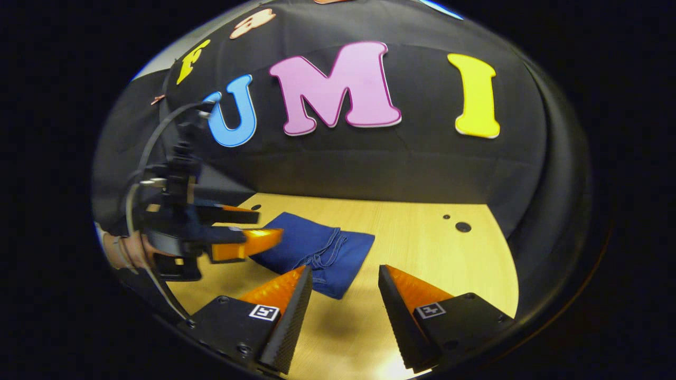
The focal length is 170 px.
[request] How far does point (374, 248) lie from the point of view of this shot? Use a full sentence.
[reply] Point (374, 248) lies at roughly 43.2 centimetres from the camera.
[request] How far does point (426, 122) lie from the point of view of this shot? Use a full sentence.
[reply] Point (426, 122) lies at roughly 37.1 centimetres from the camera.
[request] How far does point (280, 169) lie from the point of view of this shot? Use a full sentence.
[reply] Point (280, 169) lies at roughly 64.4 centimetres from the camera.
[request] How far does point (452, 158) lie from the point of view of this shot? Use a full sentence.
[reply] Point (452, 158) lies at roughly 40.9 centimetres from the camera.
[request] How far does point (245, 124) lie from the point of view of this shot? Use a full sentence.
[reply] Point (245, 124) lies at roughly 51.1 centimetres from the camera.
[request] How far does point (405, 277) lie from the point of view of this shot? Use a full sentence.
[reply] Point (405, 277) lies at roughly 12.5 centimetres from the camera.
